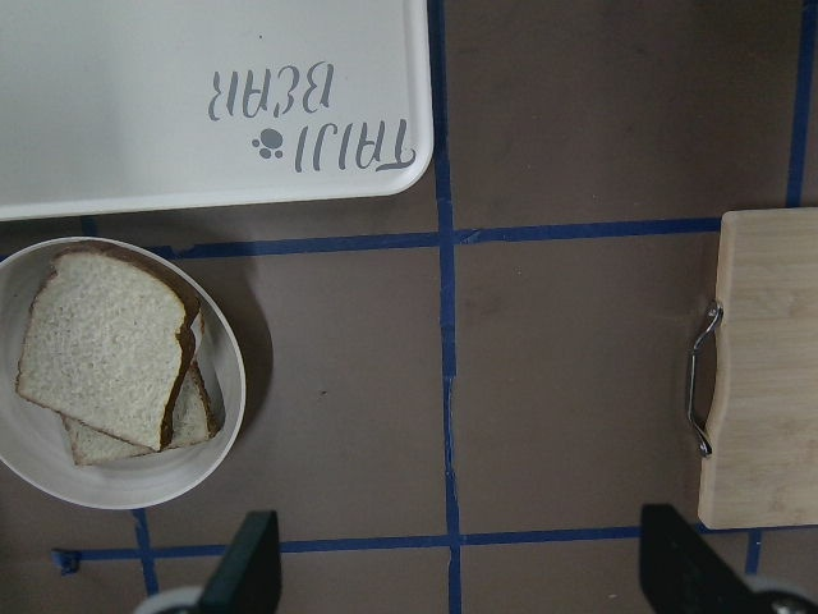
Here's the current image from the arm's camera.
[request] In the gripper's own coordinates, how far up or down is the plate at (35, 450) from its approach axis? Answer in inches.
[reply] Down: 2.8 in.
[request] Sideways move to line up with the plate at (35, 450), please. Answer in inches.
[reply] Left: 11.2 in.
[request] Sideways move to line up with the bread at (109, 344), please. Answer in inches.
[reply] Left: 8.3 in.
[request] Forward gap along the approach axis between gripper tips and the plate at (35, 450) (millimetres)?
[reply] 256 mm.
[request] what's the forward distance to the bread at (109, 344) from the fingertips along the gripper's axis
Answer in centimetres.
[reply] 22.8 cm.
